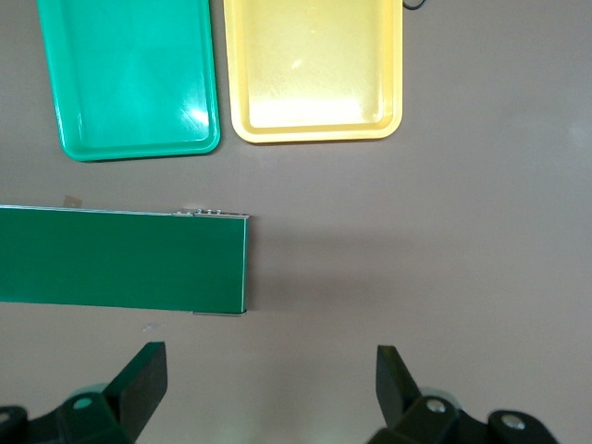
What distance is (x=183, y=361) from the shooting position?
644 mm

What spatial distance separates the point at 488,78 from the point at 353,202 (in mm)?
293

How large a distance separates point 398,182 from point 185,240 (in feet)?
1.162

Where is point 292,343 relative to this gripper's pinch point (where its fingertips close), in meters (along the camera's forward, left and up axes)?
(0.476, -0.001, -0.155)

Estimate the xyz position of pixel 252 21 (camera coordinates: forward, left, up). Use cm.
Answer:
(55.3, 7.2, 31.4)

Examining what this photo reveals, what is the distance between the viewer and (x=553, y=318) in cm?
63.6

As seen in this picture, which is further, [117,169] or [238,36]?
[117,169]

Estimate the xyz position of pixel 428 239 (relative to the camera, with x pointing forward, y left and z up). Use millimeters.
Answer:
(611, -223, -27)

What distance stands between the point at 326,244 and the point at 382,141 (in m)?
0.193

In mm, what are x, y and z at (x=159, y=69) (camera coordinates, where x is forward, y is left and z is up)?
(565, 220, 244)

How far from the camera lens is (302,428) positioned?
2.190ft

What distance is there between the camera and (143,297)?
1.813 feet

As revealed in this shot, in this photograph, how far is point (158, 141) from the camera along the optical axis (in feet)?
1.909

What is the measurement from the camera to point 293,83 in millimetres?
570

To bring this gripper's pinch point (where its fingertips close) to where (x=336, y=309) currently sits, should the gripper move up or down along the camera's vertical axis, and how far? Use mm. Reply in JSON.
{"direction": "down", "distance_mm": 91}

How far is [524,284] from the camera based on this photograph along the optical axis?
0.626m

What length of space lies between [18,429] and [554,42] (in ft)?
2.472

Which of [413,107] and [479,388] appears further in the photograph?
[479,388]

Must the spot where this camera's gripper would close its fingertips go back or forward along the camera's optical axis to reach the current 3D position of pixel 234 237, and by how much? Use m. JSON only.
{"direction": "forward", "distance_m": 0.378}

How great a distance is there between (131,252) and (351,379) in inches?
17.31

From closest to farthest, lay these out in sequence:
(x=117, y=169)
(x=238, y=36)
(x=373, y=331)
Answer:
(x=238, y=36)
(x=117, y=169)
(x=373, y=331)

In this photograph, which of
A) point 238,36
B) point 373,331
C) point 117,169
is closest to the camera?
point 238,36

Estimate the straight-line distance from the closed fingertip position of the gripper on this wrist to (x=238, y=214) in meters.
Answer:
0.443

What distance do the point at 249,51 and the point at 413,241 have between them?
411mm

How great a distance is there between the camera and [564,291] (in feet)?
2.062

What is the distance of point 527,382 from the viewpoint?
2.150ft

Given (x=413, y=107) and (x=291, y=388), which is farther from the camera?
(x=291, y=388)
